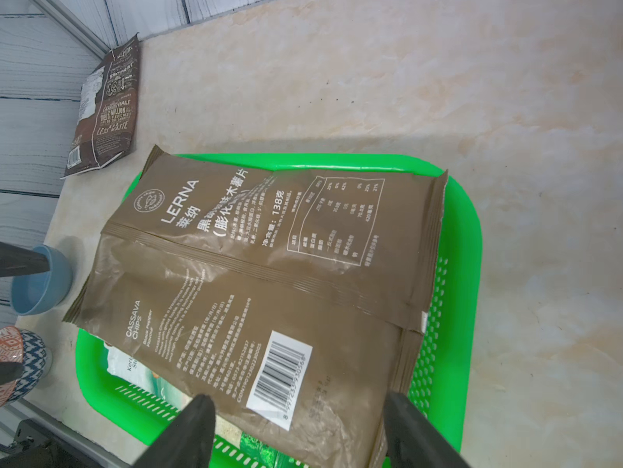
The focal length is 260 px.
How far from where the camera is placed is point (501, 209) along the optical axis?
267 millimetres

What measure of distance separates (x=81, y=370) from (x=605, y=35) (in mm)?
620

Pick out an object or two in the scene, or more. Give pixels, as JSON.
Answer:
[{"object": "round patterned bowl", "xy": [26, 357]}, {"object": "plain blue round bowl", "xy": [41, 283]}]

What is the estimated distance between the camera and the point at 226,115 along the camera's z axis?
429 mm

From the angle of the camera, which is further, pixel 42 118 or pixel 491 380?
pixel 42 118

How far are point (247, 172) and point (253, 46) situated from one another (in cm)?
31.2

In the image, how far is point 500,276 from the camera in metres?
0.252

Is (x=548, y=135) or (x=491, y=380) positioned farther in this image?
(x=548, y=135)

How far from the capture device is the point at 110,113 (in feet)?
1.691

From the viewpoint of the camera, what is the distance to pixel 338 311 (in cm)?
17.4

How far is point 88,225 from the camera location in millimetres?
479

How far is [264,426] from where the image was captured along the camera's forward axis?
160 mm

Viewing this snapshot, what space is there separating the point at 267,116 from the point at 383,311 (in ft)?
1.089

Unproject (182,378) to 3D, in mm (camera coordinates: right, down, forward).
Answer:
(-96, 100, 185)

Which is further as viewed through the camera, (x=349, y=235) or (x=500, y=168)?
(x=500, y=168)

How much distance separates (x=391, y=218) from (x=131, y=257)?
22.2 cm

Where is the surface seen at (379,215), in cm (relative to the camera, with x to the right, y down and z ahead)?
(5.0, -1.2, 19.8)

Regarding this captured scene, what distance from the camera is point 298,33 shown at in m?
0.421
